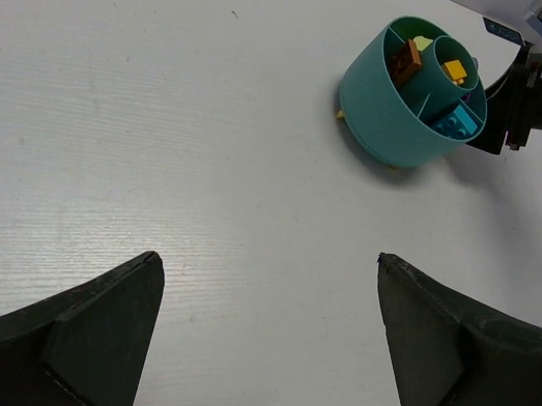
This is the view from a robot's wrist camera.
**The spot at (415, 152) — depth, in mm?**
425

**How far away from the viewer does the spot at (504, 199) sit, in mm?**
564

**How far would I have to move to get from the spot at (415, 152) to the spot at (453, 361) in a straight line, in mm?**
374

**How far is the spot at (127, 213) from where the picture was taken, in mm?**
335

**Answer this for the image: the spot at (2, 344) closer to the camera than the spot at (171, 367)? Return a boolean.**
true

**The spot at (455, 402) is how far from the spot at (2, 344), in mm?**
84

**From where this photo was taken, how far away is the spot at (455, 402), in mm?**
79

